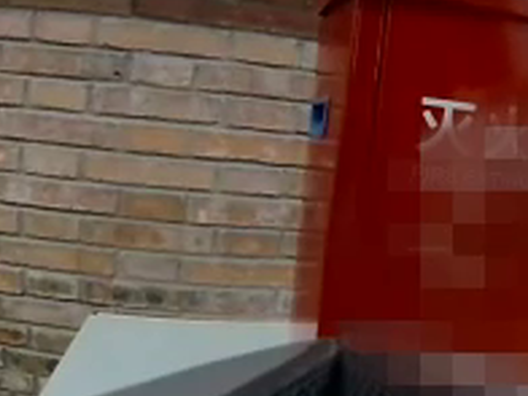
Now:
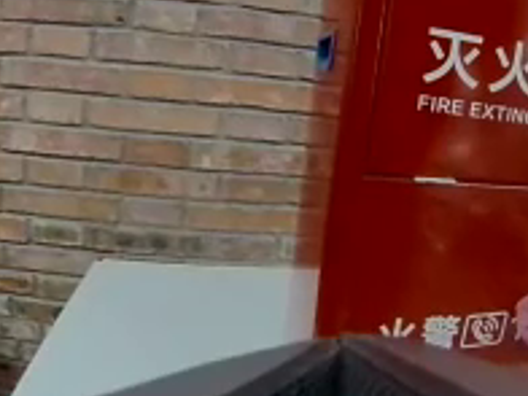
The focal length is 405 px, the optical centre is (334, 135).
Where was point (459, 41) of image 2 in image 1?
[451, 109]
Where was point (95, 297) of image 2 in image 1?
[90, 349]
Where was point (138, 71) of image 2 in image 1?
[135, 125]
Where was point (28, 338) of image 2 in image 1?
[22, 389]
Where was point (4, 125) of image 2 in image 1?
[0, 176]
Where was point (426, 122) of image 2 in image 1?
[421, 186]
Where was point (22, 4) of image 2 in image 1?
[20, 56]
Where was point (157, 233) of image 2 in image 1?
[153, 287]
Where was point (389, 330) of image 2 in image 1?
hidden
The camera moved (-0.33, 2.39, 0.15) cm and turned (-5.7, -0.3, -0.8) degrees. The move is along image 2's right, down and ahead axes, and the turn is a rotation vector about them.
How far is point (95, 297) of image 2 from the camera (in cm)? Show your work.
Same point in image 1: (90, 349)
Lens distortion: too large to triangulate
Depth ~ 58.2 cm
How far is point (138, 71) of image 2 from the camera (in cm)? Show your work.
Same point in image 1: (135, 125)
Lens distortion: too large to triangulate
Depth ~ 66.9 cm
